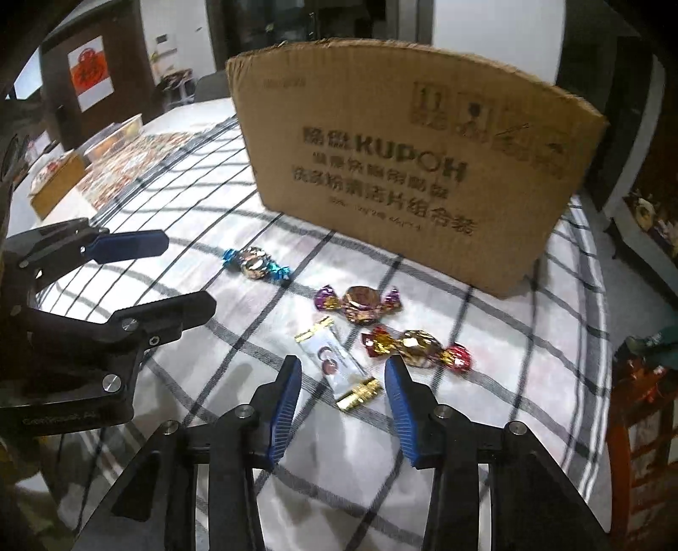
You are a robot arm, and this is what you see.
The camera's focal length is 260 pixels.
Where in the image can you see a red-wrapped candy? column 418, row 346
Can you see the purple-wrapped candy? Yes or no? Yes
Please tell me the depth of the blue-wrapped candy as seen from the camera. Approx. 185 mm
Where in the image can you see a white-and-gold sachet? column 339, row 365
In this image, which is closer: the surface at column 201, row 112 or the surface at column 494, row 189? The surface at column 494, row 189
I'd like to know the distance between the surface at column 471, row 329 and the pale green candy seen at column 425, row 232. I don't see the pale green candy anywhere in the frame.
